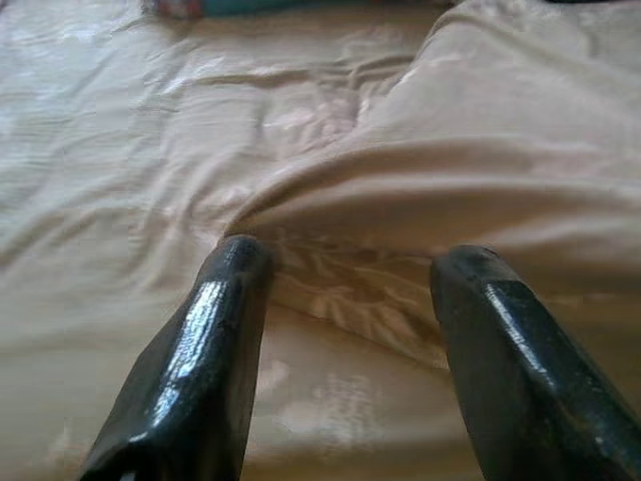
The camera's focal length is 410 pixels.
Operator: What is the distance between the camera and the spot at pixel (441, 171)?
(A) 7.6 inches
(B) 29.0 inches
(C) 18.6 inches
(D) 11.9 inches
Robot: D
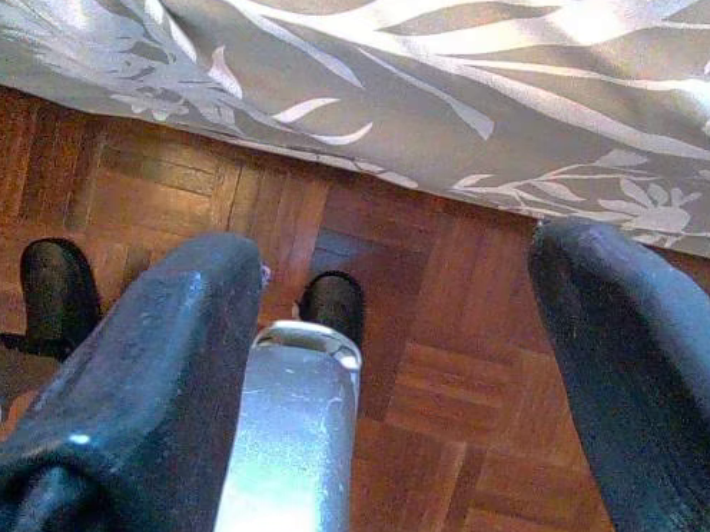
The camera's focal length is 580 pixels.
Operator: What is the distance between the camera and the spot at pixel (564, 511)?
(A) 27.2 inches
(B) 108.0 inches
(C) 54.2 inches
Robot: A
